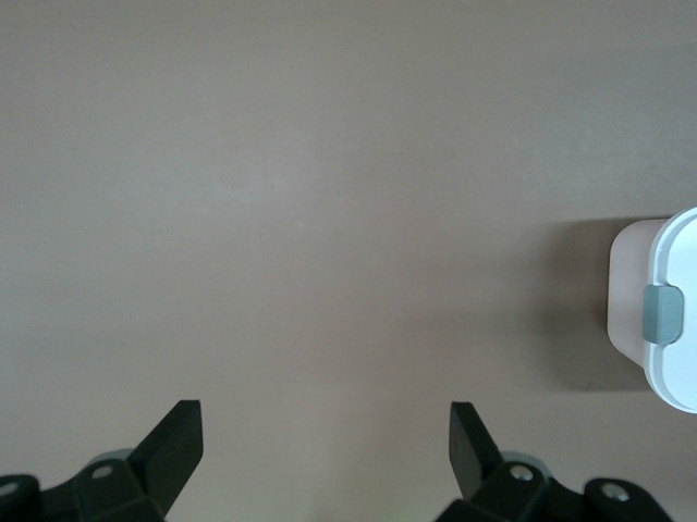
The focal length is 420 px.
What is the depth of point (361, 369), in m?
0.639
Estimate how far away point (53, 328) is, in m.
0.657
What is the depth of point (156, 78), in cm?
60.6
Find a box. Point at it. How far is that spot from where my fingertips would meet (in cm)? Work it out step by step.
Where the fingertips would meet: at (325, 425), depth ≈ 16.4 cm
Box: at (665, 314), depth ≈ 45.3 cm
Forward = object depth - fingertip depth = 45.3 - 16.4 = 28.9 cm
Right of the fingertips ≈ 35.0 cm
Down from the fingertips ≈ -0.9 cm
Straight-line distance = √(forward² + right² + down²) = √(28.9² + 35.0² + (-0.9)²) = 45.4 cm
